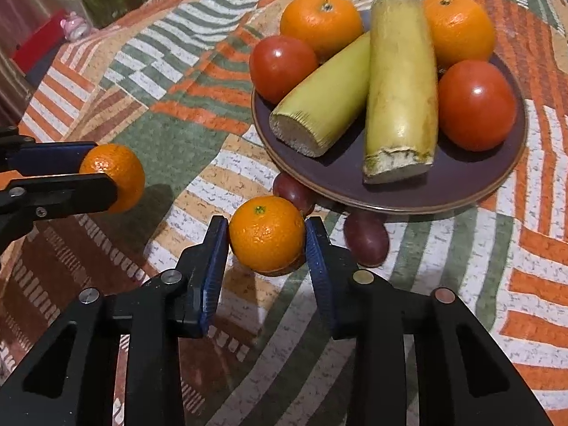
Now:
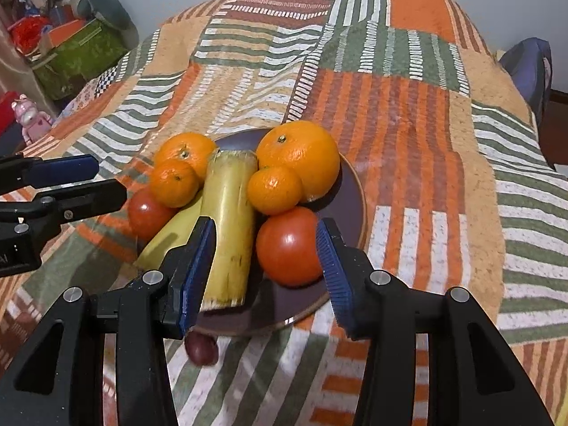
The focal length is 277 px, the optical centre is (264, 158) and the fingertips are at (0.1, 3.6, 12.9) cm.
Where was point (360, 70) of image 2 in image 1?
out of view
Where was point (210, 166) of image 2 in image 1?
[384, 4]
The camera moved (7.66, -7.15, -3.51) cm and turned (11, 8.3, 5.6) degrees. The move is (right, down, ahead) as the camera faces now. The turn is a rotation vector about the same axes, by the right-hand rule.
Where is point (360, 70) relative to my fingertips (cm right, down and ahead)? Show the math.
Match in image 1: out of view, so can't triangulate
Depth by eye ≈ 31.0 cm
Right of the camera ≈ 11.7 cm
Down from the camera ≈ -10.7 cm
From the fingertips = (right, down, depth) - fingertips = (11.7, -10.7, 31.0) - (0.1, 3.6, 12.9) = (11.6, -14.3, 18.1) cm
Between the fingers? no
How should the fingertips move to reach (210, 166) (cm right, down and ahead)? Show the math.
Match in image 1: (384, 4)
Lens distortion: too large to triangulate
Depth by eye ≈ 18.8 cm
Right of the camera = (x - centre x) · depth / focal length = (210 - 264) · 18.8 / 277 = -3.7 cm
Down from the camera = (y - centre y) · depth / focal length = (166 - 158) · 18.8 / 277 = 0.5 cm
From the fingertips = (right, down, depth) - fingertips = (-3.7, 0.5, 18.8) - (0.1, 3.6, 12.9) = (-3.8, -3.1, 5.9) cm
Between the fingers? no
